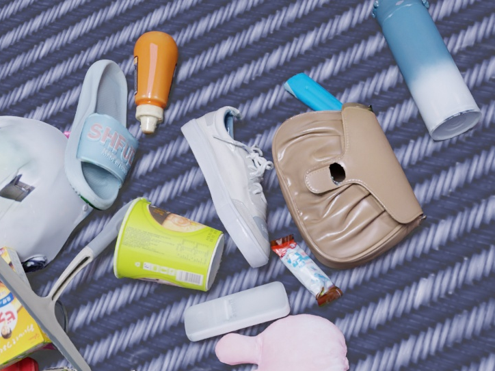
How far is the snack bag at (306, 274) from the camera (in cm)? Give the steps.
Opposite edges: (278, 238), (332, 301)
Real size across the view ≈ 10.5 cm
Size in pixels = sqrt((332 - 278)^2 + (301 - 238)^2) = 83 px
Focal length ≈ 630 px
Depth = focal length * real size / size in pixels = 630 * 10.5 / 83 = 79.7 cm
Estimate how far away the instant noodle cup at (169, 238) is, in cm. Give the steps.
Opposite edges: (118, 232), (218, 268)
Real size across the view ≈ 14.0 cm
Size in pixels = sqrt((218 - 118)^2 + (268 - 232)^2) = 106 px
Depth = focal length * real size / size in pixels = 630 * 14.0 / 106 = 83.2 cm
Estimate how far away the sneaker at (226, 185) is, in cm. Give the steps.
Opposite edges: (202, 115), (267, 263)
Real size across the view ≈ 21.2 cm
Size in pixels = sqrt((267 - 202)^2 + (263 - 115)^2) = 162 px
Depth = focal length * real size / size in pixels = 630 * 21.2 / 162 = 82.4 cm
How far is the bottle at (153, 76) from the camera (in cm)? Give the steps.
Opposite edges: (154, 31), (154, 132)
Real size across the view ≈ 15.0 cm
Size in pixels = 132 - 31 = 101 px
Depth = focal length * real size / size in pixels = 630 * 15.0 / 101 = 93.6 cm
